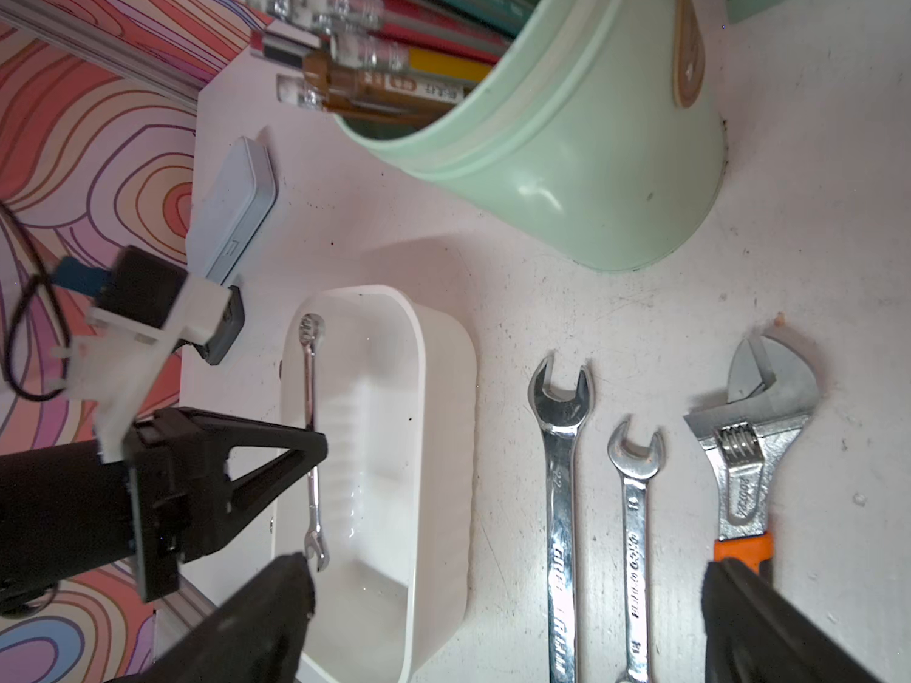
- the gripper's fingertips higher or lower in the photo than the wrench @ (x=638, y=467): lower
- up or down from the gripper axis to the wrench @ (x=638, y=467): down
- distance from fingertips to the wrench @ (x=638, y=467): 0.146 m
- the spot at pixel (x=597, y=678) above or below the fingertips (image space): below
